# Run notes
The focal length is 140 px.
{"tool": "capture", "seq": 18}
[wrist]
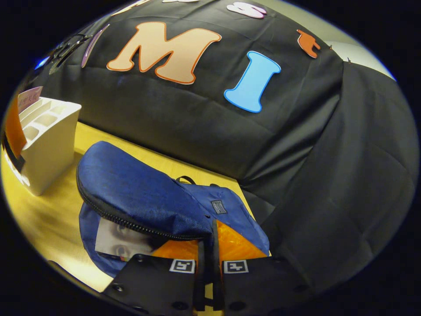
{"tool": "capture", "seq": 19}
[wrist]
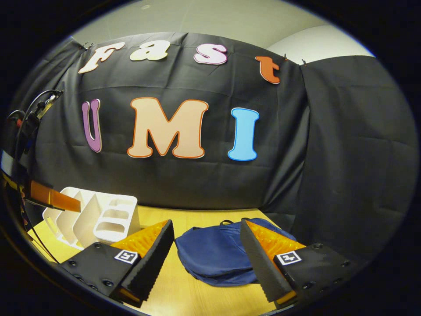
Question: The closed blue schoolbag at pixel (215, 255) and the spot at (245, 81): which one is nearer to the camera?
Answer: The closed blue schoolbag at pixel (215, 255).

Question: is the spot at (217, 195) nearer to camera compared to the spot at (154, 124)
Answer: No.

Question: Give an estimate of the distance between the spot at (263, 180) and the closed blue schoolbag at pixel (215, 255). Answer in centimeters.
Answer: 53.4 centimetres.

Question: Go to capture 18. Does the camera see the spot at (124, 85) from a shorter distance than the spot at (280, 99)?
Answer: Yes.

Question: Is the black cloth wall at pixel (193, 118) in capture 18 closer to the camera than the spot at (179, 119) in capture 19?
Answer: Yes.

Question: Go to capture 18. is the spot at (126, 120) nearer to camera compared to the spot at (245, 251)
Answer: No.

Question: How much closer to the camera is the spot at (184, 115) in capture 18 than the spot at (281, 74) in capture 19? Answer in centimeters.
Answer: 21.9 centimetres.

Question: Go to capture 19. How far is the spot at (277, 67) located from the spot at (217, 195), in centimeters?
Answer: 101.2 centimetres.

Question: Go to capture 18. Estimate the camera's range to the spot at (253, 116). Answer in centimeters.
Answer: 49.8 centimetres.

